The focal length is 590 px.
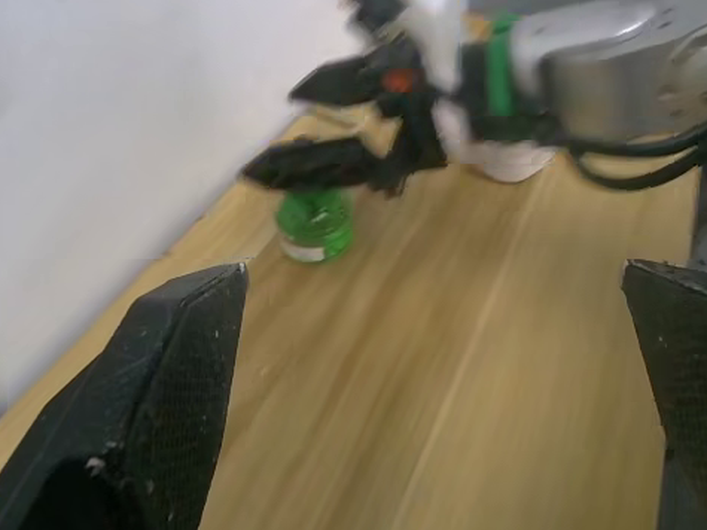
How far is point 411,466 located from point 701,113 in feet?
0.65

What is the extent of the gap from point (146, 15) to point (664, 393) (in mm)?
306

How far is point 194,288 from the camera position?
0.287 ft

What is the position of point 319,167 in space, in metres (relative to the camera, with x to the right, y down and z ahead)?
(-0.017, -0.050, 0.303)

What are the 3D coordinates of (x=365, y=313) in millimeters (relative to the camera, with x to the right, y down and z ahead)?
(7, 27, 330)

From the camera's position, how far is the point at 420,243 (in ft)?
1.19

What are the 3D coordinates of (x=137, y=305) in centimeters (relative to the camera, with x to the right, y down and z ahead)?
(-3.0, 0.6, 8.3)

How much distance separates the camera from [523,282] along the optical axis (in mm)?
338

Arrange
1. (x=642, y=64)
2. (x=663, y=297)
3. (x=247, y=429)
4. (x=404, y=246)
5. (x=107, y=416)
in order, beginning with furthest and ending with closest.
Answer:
(x=404, y=246) > (x=247, y=429) > (x=642, y=64) > (x=663, y=297) > (x=107, y=416)

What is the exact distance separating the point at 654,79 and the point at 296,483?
0.23 m

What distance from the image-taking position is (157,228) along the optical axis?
1.203 feet

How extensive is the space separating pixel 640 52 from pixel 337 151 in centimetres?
14.8

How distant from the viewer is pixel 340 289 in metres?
0.34

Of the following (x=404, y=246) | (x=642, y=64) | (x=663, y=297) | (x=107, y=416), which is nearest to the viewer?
(x=107, y=416)

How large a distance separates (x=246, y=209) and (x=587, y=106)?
0.759 ft

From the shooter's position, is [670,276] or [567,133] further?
[567,133]

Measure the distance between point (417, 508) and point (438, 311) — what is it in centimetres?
10.6

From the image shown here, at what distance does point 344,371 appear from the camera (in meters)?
0.31

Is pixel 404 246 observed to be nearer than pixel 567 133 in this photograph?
No

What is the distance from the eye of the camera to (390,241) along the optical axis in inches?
14.41

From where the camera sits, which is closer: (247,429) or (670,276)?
(670,276)

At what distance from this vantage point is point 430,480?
0.877ft

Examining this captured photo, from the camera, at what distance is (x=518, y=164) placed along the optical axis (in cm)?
39.0
